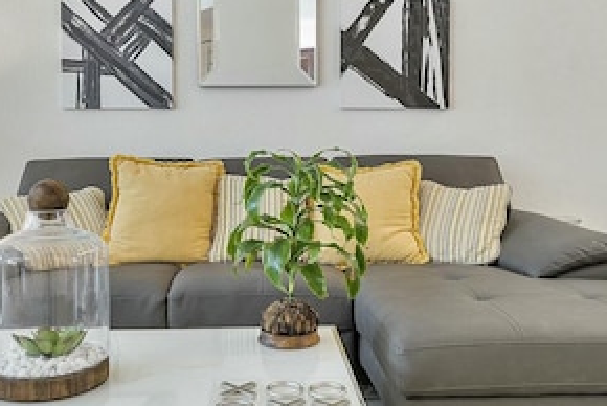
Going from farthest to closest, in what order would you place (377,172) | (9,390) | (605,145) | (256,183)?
(605,145) → (377,172) → (256,183) → (9,390)

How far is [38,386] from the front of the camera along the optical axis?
1401 mm

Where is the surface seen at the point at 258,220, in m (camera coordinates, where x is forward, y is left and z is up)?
(1.71, 0.11, -0.04)

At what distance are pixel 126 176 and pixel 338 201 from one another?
135cm

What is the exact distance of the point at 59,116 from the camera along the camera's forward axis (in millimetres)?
3350

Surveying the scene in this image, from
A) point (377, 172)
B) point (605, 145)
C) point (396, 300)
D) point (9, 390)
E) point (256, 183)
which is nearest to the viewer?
point (9, 390)

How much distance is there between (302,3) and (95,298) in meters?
2.10

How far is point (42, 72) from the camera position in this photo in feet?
10.9

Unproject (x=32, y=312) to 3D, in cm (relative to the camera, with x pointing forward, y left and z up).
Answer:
(160, 61, -24)

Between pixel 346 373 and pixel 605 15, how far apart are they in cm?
269

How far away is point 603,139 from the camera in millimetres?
3504

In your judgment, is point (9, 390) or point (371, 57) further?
point (371, 57)

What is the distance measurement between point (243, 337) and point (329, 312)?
635 millimetres

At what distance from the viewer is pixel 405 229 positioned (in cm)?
282

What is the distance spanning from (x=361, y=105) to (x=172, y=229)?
115cm

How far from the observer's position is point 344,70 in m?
3.35

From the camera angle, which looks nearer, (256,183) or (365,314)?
(256,183)

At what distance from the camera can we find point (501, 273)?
2.65 metres

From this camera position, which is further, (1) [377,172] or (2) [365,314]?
(1) [377,172]

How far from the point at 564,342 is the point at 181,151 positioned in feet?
6.74

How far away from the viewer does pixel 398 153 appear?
11.1 ft

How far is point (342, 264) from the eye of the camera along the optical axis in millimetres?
2653

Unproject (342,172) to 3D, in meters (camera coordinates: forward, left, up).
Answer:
(2.74, -0.15, 0.12)
